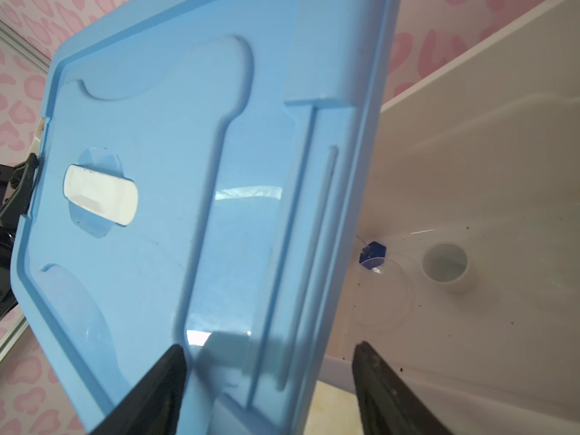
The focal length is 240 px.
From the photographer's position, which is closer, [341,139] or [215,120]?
[341,139]

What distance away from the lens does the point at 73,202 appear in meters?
0.163

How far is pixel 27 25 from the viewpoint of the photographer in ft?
1.923

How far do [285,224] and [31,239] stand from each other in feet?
0.968

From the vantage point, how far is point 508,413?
8.5 cm

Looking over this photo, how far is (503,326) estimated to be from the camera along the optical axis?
238mm

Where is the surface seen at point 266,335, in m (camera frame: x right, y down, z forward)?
(-0.007, 0.034, 0.075)

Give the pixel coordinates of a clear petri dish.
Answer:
(378, 297)

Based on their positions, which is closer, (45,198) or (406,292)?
(45,198)

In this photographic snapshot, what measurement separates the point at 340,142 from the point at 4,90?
1.040 metres

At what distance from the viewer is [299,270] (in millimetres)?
71

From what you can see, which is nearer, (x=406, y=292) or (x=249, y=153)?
(x=249, y=153)

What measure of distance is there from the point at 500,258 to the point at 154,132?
328mm

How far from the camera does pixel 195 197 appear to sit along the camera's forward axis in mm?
103

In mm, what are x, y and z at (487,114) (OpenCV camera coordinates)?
(164, -82, 223)

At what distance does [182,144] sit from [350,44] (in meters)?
0.079

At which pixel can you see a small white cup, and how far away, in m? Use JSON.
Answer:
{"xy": [445, 267], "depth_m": 0.273}

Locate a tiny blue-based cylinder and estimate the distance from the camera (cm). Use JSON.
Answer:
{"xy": [372, 256], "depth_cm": 37.8}

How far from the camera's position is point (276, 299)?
0.247 feet

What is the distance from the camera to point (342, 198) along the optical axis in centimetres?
7.2
